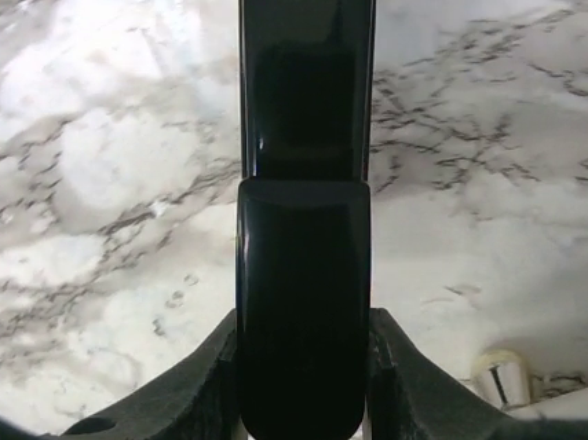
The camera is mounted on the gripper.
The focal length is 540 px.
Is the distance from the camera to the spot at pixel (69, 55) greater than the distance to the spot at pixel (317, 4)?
yes
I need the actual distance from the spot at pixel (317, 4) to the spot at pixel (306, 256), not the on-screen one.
around 4.7 centimetres
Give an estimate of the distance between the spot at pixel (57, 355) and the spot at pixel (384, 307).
around 18.0 centimetres
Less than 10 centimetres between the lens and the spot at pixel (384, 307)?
no
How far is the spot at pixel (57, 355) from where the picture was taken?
around 29.5 centimetres
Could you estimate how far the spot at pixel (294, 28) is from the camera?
around 10.2 centimetres
